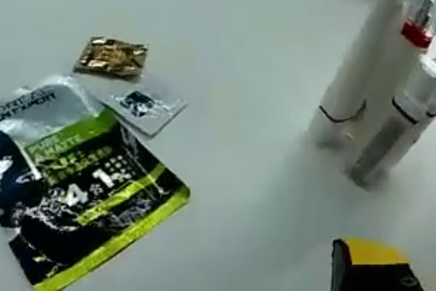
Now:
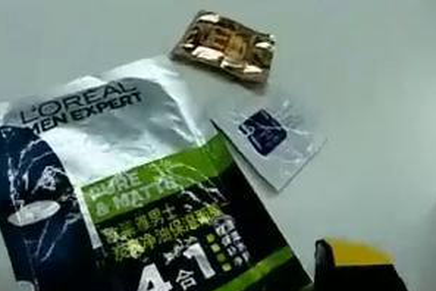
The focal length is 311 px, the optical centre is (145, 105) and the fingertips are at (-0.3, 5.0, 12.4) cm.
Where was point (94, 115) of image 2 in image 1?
[26, 109]
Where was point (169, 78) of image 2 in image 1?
[73, 82]
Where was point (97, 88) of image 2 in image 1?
[27, 94]
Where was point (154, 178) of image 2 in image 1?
[68, 136]
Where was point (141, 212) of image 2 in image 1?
[62, 156]
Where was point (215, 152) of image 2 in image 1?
[105, 118]
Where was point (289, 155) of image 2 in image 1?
[158, 114]
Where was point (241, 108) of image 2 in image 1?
[121, 92]
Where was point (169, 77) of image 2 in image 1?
[73, 81]
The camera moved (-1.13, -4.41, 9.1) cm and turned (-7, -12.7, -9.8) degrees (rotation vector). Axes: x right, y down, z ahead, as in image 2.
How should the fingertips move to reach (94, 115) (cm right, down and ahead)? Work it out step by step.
Match in image 1: (26, 109)
Lens distortion: small
Corrected for the turn = (26, 109) rotated by (7, 12.7, 9.8) degrees = (103, 58)
Parallax in y = 58 - 115 = -57 px
Pixels from centre = 58 - 105 = -47 px
Depth = (focal length · move down - pixels from centre · move ahead) / parallax = (311 · (-4.41) - (-47) · 9.1) / (-57) = (-1371.51 - (-427.7)) / (-57) = -943.81 / (-57) = 16.6 cm
Right of the camera = (x - centre x) · depth / focal length = (94 - 145) · 16.6 / 311 = -2.7 cm
Down from the camera = (y - centre y) · depth / focal length = (115 - 105) · 16.6 / 311 = 0.5 cm
Offset = (right, down, depth) - fingertips = (-2.7, 0.5, 16.6) - (-0.3, 5.0, 12.4) = (-2.4, -4.5, 4.2) cm
Between the fingers? no
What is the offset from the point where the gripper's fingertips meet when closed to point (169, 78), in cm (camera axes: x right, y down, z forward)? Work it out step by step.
Match in image 1: (73, 82)
Lens distortion: small
Corrected for the turn = (73, 82) rotated by (7, 12.7, 9.8) degrees = (150, 38)
Parallax in y = 38 - 78 = -40 px
Pixels from centre = 38 - 105 = -67 px
Depth = (focal length · move down - pixels from centre · move ahead) / parallax = (311 · (-4.41) - (-67) · 9.1) / (-40) = (-1371.51 - (-609.7)) / (-40) = -761.81 / (-40) = 19.0 cm
Right of the camera = (x - centre x) · depth / focal length = (169 - 145) · 19.0 / 311 = 1.5 cm
Down from the camera = (y - centre y) · depth / focal length = (78 - 105) · 19.0 / 311 = -1.6 cm
Offset = (right, down, depth) - fingertips = (1.5, -1.6, 19.0) - (-0.3, 5.0, 12.4) = (1.8, -6.6, 6.6) cm
Between the fingers? no
